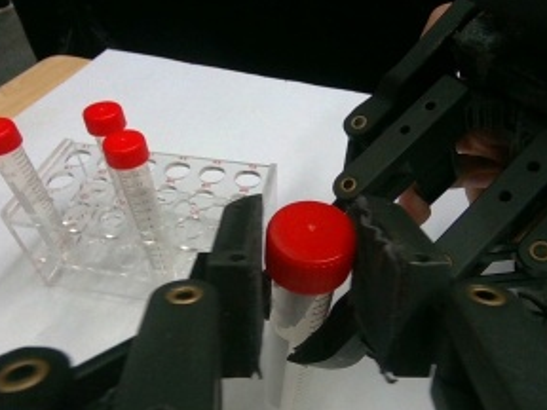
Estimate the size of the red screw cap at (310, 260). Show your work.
Actual size ≈ 2.0 cm
Edges: (310, 202), (310, 293)
Size in pixels = 293 − 202 = 91 px
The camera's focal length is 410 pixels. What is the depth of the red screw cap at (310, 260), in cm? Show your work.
Depth = focal length × actual size / size in pixels = 410 × 2.0 / 91 = 9.0 cm
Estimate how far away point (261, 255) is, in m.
0.084
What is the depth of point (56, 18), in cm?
129.3
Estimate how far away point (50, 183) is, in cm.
26.9
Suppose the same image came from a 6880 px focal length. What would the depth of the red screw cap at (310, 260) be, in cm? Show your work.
Depth = focal length × actual size / size in pixels = 6880 × 2.0 / 91 = 151.2 cm
